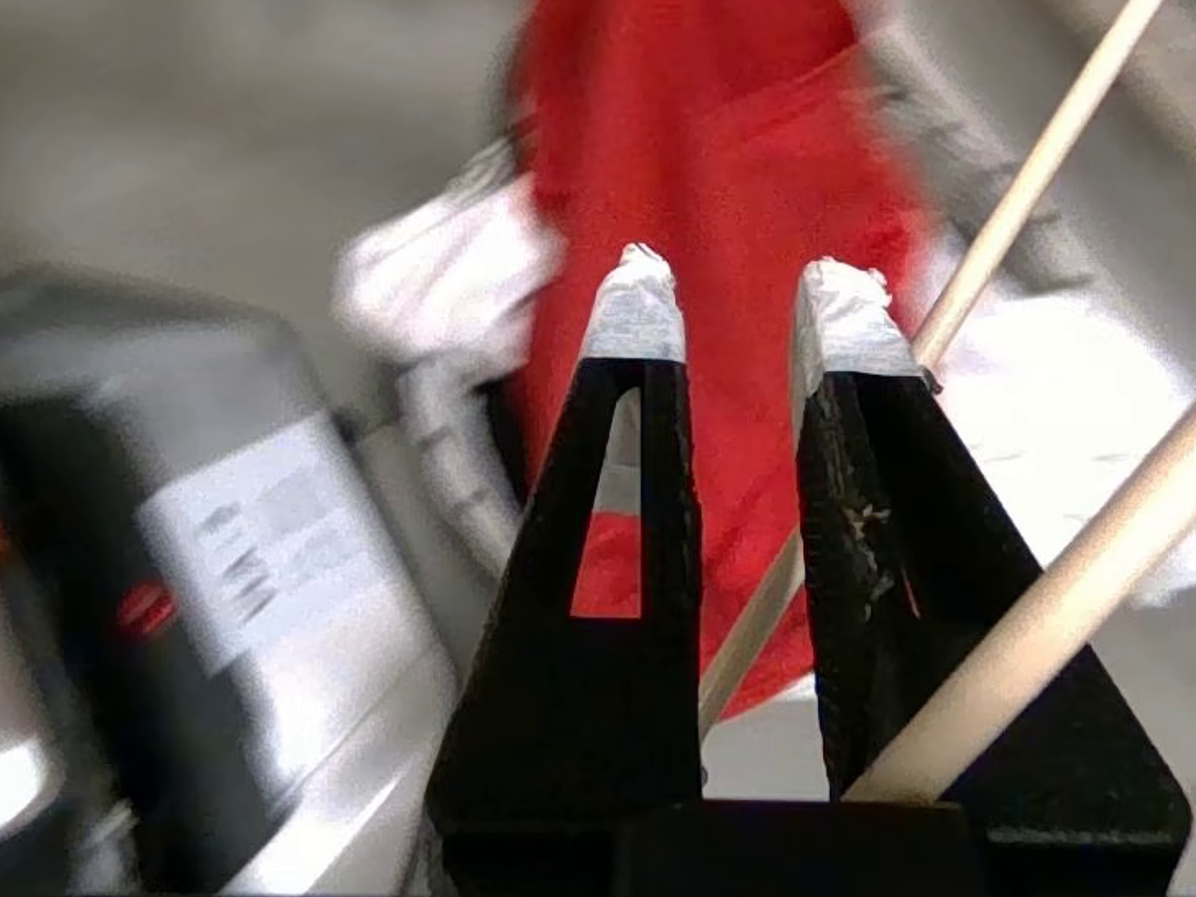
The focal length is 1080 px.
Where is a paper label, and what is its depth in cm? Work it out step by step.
Location: (266, 521)
Endpoints: (176, 585), (367, 494)
Size in the image = sqrt((367 - 176)^2 + (585 - 494)^2) = 212 px
Actual size: about 10.8 cm
Distance from the camera = focal length * actual size / size in the image = 1080 * 10.8 / 212 = 55.0 cm
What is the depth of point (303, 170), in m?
0.926
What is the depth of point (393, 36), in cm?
98.7
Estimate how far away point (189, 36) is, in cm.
96.0
